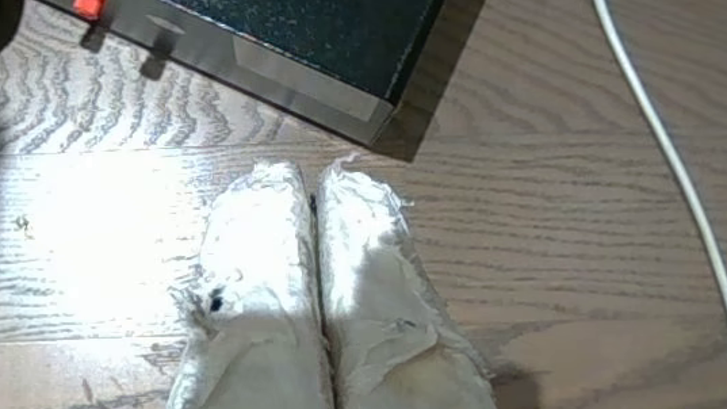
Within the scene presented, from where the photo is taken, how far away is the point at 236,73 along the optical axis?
1.902 ft

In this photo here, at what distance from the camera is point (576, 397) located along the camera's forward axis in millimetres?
633

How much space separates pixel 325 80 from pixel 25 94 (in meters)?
0.249

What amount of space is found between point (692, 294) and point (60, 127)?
0.464 m

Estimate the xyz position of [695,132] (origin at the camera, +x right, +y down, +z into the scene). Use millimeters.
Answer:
(230, -50, 660)

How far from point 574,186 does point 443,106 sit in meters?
0.108

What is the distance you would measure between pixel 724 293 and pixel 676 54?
0.172 meters

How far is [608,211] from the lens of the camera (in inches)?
25.50

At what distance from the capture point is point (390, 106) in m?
0.493

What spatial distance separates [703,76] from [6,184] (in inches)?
19.88

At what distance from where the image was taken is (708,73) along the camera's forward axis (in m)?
0.666

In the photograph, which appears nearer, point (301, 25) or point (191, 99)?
point (301, 25)

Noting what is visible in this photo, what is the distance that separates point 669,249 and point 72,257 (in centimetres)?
42.3

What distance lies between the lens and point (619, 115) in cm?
65.6

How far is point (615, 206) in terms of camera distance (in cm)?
64.9

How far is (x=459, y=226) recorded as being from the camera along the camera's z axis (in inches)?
25.04

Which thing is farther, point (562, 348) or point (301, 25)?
point (562, 348)

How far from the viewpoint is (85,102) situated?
0.614 metres

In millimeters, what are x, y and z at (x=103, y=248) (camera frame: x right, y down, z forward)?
(-187, 32, 604)

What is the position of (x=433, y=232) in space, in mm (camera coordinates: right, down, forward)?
(46, 21, 633)
